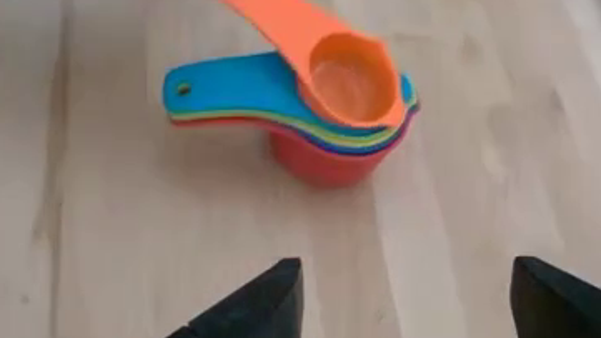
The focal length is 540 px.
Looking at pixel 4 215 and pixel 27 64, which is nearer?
pixel 4 215

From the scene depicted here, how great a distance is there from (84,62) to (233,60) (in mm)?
112

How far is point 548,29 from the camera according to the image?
47.7 cm

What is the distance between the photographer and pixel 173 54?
375mm

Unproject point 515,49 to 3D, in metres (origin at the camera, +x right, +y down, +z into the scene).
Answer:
(0.187, -0.104, 0.454)

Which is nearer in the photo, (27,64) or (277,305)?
(277,305)

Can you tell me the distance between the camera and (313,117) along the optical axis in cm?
29.5

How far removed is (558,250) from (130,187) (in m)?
0.291

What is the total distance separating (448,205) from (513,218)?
2.02 inches

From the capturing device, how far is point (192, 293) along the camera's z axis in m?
0.305

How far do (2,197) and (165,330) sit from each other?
0.116 meters

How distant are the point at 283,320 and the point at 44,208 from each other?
0.864 feet

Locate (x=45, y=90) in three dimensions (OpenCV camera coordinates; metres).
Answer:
(-0.153, -0.047, 0.343)

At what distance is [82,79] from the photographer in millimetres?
352

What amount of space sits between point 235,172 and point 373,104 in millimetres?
99

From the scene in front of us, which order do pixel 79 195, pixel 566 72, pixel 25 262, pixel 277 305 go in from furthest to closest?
pixel 566 72 > pixel 79 195 > pixel 25 262 > pixel 277 305

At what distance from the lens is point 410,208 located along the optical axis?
1.175 feet

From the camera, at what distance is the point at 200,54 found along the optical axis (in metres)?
0.380

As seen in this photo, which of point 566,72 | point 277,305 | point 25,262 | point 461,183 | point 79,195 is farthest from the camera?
point 566,72

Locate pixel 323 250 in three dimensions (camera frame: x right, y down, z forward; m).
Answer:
(0.015, 0.051, 0.332)

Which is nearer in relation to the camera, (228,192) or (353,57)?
(353,57)

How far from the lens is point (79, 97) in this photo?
346 mm

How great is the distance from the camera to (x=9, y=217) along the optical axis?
0.304 meters
